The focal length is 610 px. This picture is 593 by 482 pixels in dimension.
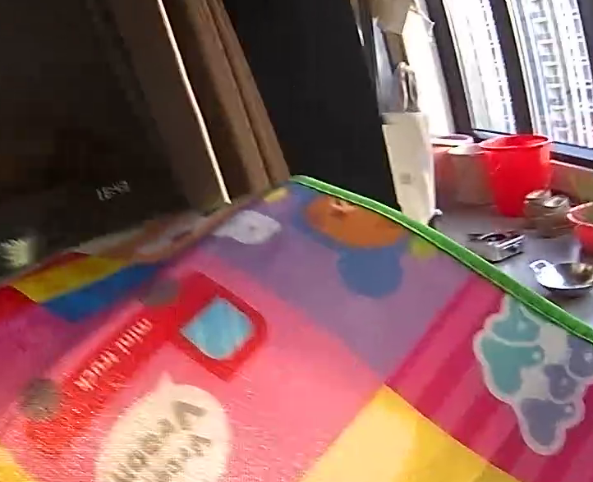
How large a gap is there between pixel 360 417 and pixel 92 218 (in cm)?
62.5

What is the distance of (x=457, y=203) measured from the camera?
2.848 metres

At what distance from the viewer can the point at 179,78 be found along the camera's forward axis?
0.602 meters

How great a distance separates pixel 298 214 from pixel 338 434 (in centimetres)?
17.0

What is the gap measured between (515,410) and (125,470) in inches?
9.56

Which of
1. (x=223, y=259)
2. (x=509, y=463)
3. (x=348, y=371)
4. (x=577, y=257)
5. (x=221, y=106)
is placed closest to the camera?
(x=509, y=463)

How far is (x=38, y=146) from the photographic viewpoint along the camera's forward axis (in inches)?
36.68

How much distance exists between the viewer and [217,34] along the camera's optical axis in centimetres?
65.1

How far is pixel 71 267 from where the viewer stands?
578 millimetres

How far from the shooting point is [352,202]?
46.1cm

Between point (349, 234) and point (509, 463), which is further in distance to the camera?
point (349, 234)

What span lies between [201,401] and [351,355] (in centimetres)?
9.7

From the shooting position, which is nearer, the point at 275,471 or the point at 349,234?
the point at 275,471

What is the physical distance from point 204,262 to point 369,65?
0.635 m

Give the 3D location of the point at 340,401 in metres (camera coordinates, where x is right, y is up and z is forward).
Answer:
(0.028, -0.096, 0.361)

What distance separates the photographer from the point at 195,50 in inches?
24.37

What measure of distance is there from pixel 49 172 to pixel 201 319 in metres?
0.655

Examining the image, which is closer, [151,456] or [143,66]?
[151,456]

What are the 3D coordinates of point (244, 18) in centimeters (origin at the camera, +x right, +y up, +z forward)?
(-6.7, 32.9, 85.7)

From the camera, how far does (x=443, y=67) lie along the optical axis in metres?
3.450

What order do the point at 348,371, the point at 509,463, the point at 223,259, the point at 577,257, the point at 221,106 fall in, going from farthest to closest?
the point at 577,257 > the point at 221,106 > the point at 223,259 > the point at 348,371 > the point at 509,463

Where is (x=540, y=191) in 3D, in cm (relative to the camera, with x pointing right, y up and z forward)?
(109.5, 25.2, 259.3)

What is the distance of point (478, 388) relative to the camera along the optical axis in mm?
365
